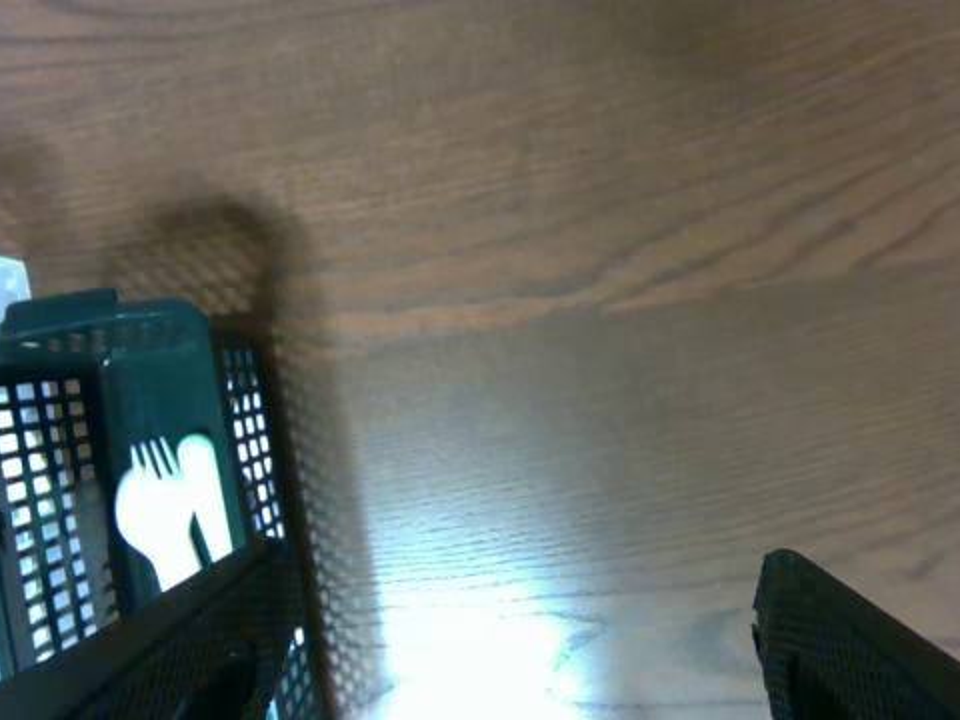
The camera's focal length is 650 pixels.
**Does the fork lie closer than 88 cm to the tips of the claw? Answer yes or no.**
Yes

